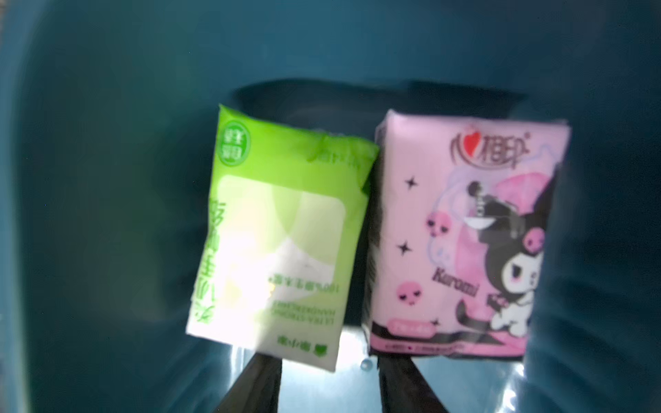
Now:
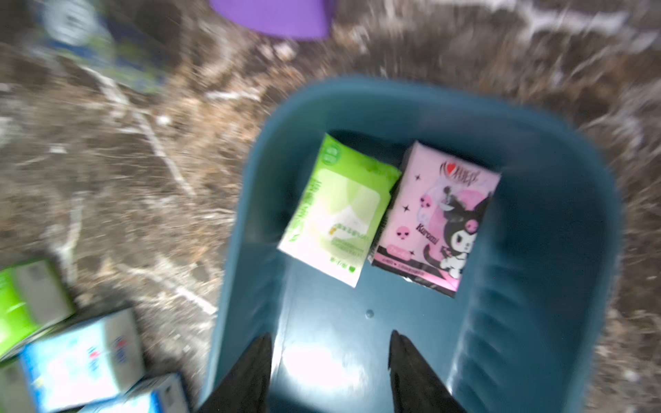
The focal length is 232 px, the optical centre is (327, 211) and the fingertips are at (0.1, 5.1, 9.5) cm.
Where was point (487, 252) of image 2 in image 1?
[555, 260]
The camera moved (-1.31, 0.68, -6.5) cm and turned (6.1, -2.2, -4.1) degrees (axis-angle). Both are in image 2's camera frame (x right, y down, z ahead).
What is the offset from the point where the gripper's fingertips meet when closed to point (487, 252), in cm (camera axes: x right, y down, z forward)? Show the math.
Same point in image 1: (555, 260)
Lens distortion: small
Without the rotation = (555, 260) rotated by (-6.1, 2.2, 4.1) degrees = (576, 307)
Disparity in x = 576 - 487 = 89 px
Pixels from centre = 576 - 327 = 249 px
Depth = (focal length * move right - pixels from centre * move ahead) / disparity = (232 * (-1.31) - 249 * (-6.5)) / 89 = (-303.92 - (-1618.5)) / 89 = 1314.58 / 89 = 14.8 cm
Right of the camera: about 10.2 cm
Down from the camera: about 2.4 cm
Offset = (right, down, depth) - fingertips = (10.2, 2.4, 14.8) - (0.1, 5.1, 9.5) = (10.1, -2.7, 5.3) cm
Between the fingers? no
